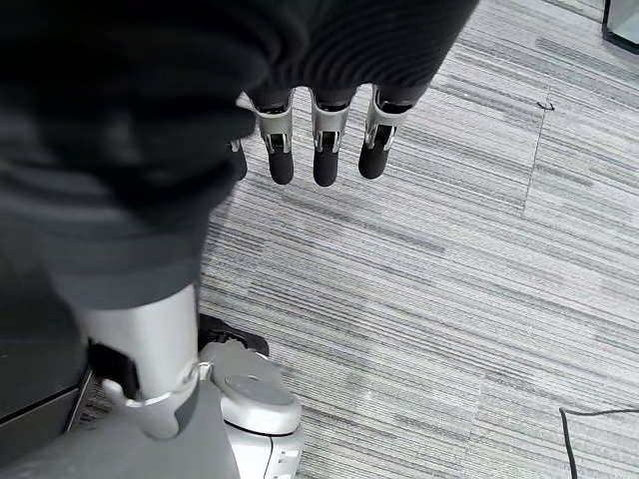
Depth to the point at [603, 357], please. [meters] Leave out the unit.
0.561
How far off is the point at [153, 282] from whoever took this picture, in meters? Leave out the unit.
0.068
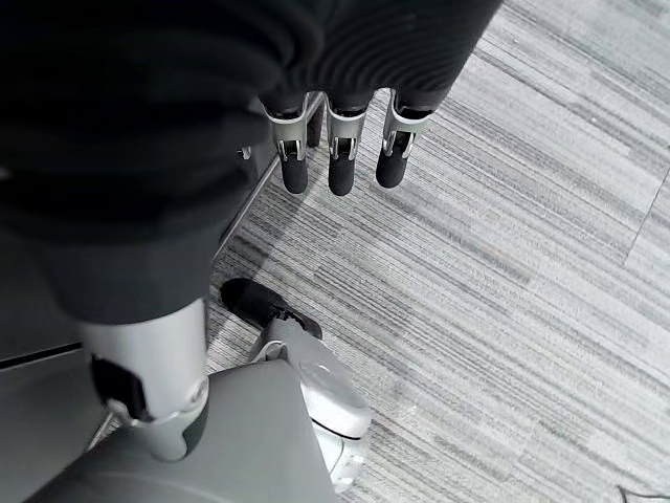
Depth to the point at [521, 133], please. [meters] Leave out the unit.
0.579
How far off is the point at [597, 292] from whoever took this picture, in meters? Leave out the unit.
0.554
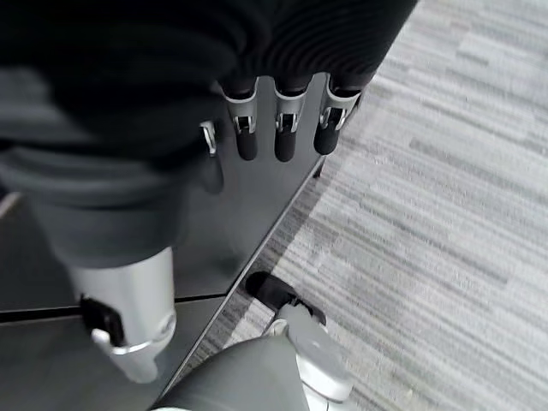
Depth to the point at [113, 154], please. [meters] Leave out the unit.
0.055
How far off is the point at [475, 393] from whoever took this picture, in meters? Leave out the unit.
0.495
